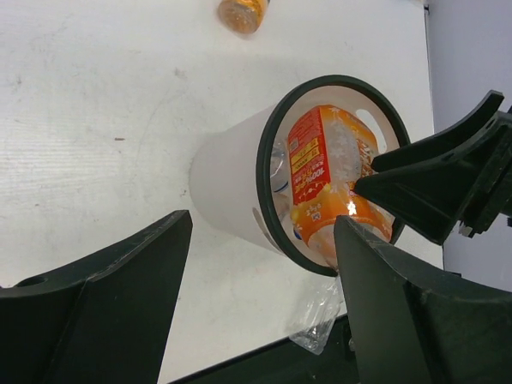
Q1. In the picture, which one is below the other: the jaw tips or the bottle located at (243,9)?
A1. The jaw tips

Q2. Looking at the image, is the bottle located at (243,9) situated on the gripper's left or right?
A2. Left

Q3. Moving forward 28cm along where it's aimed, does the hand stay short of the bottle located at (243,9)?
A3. Yes

